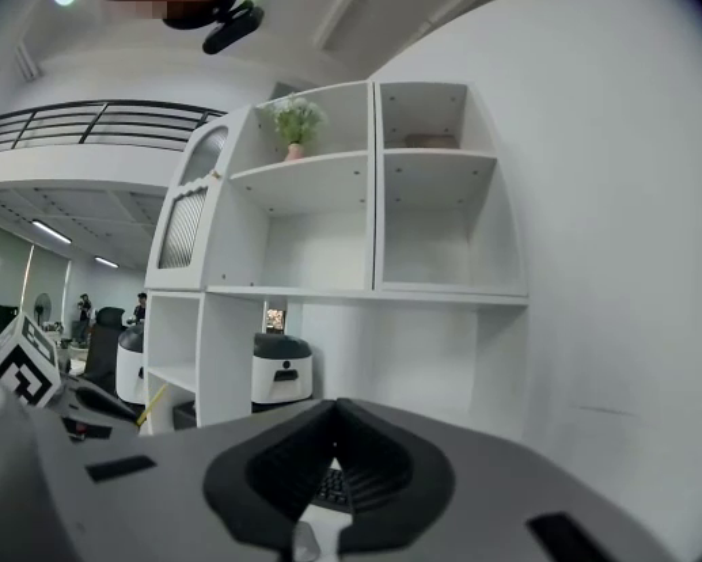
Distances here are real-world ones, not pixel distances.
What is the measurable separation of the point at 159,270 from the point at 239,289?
32.5 cm

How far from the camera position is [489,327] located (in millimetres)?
447

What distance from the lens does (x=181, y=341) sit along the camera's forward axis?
56.9cm

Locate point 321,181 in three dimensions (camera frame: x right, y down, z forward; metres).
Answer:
(-0.077, -0.267, 0.515)

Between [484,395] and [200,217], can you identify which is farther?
[200,217]

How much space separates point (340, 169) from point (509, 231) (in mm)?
401

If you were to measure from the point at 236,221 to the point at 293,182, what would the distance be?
0.200m

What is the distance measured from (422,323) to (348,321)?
0.581 meters

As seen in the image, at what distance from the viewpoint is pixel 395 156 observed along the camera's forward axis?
16.41 inches

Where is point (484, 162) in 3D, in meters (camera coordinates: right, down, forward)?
(0.302, -0.270, 0.390)

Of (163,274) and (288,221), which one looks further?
(288,221)

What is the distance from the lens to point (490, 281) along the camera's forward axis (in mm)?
437

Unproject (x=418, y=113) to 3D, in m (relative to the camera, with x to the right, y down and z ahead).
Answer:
(0.227, -0.549, 0.557)

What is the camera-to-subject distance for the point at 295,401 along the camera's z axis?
1180mm

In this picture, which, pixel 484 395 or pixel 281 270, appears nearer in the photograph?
pixel 484 395

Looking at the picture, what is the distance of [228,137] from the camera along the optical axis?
0.510 meters

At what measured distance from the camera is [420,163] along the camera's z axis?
16.87 inches

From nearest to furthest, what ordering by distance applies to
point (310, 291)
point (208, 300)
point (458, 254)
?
point (310, 291) < point (208, 300) < point (458, 254)

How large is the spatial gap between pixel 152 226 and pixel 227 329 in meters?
3.142

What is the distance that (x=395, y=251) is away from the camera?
618 millimetres

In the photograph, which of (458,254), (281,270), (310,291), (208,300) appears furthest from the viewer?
(281,270)

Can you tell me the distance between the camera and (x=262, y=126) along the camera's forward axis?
0.598 metres

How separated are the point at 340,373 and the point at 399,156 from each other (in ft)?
3.976
